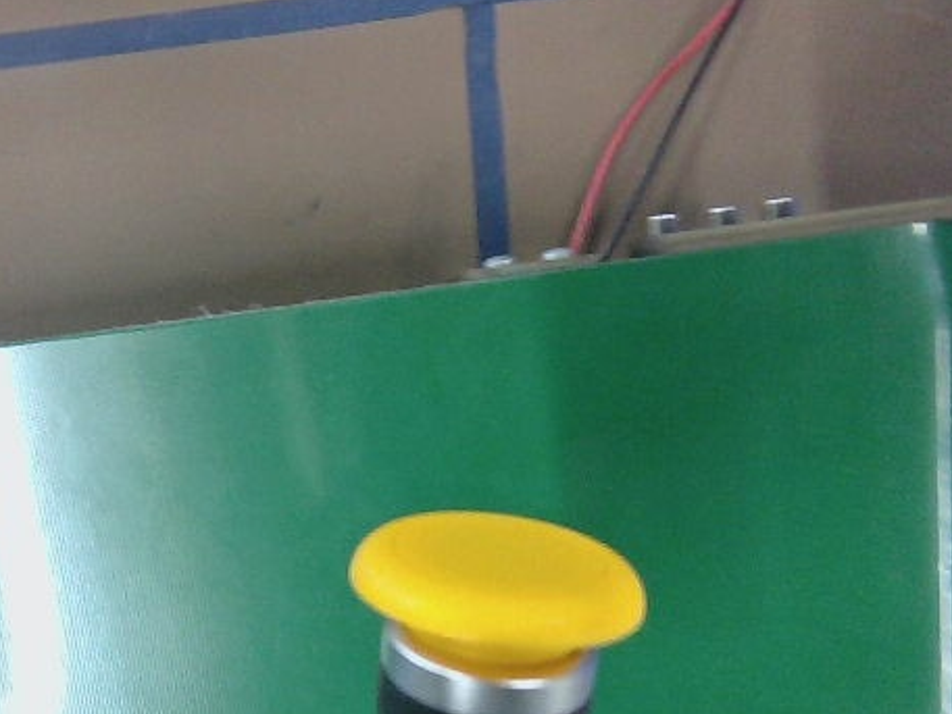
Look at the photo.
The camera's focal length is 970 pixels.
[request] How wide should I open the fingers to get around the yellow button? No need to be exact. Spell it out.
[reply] forty-one millimetres
